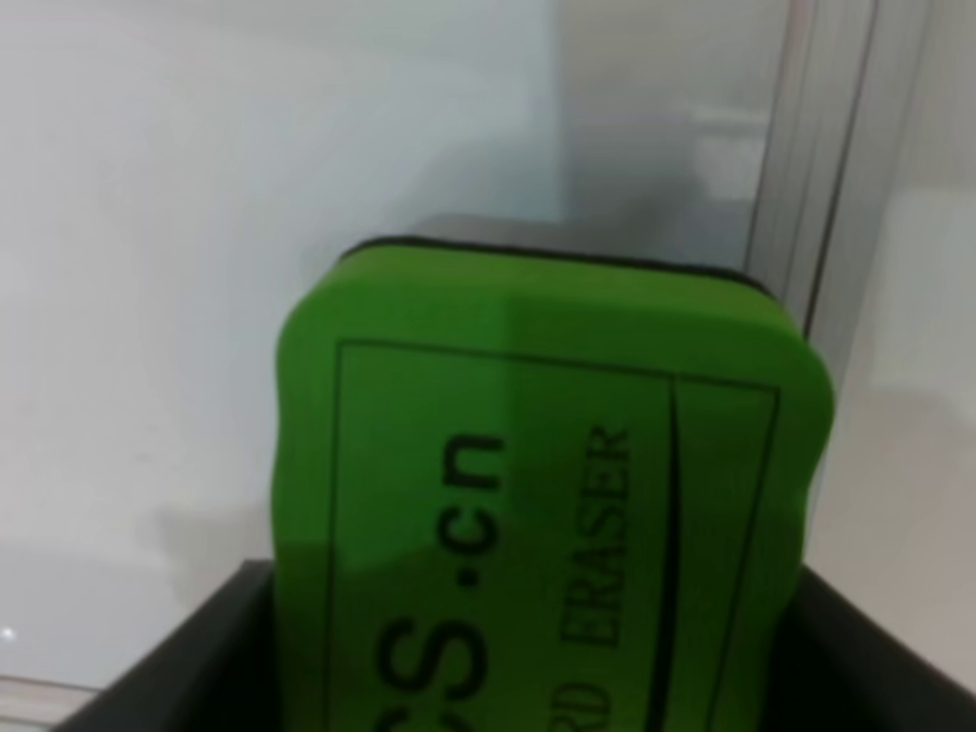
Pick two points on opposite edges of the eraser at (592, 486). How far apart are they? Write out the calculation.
Physical size ≈ 5.5 cm
Edge pixels: (272, 486), (809, 486)
Apparent size = 809 − 272 = 537 px
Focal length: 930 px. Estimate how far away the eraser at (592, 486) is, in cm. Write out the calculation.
Depth = focal length × physical size / apparent size = 930 × 5.5 / 537 = 9.5 cm
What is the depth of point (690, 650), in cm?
10.1
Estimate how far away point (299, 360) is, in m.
0.093
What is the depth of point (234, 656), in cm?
9.5
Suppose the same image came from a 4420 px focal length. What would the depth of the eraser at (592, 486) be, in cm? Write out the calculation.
Depth = focal length × physical size / apparent size = 4420 × 5.5 / 537 = 45.3 cm
